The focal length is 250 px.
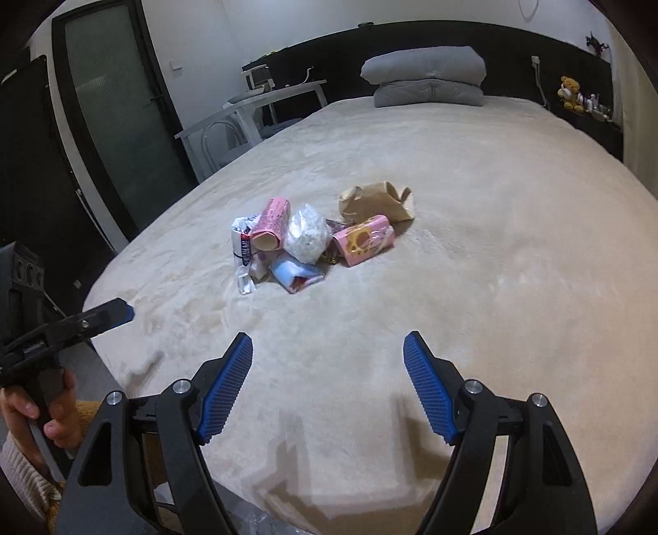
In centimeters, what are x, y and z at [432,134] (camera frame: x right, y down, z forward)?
(28.0, -36.3, 54.8)

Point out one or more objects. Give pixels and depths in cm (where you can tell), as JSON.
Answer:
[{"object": "white crumpled plastic bag", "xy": [309, 239], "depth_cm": 25.8}, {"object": "white printed wrapper", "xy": [243, 251], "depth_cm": 26.7}, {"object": "light blue packet", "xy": [294, 274], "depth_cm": 26.1}, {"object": "teddy bear", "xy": [570, 93]}, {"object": "pink tube box", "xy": [269, 224], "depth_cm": 25.4}, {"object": "pink snack packet", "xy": [364, 239], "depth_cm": 26.8}]

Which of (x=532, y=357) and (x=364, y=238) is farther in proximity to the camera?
(x=364, y=238)

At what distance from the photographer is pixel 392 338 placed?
0.193 m

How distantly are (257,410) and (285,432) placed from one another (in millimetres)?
32

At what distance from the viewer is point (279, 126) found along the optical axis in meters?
1.671

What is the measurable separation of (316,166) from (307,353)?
0.436 metres

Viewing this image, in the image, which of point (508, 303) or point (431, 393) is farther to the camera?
point (508, 303)

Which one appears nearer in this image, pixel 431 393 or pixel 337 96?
pixel 431 393

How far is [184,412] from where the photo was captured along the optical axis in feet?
0.199

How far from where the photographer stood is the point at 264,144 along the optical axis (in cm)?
91.8

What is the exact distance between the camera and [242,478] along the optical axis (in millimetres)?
150

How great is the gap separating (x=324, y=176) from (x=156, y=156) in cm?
136.2

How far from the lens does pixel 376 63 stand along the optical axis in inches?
39.22

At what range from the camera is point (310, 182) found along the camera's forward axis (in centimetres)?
45.6

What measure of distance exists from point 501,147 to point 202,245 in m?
0.656

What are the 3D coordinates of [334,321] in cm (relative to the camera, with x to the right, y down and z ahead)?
(0.8, 4.2, 22.1)

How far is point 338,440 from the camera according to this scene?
0.496 ft
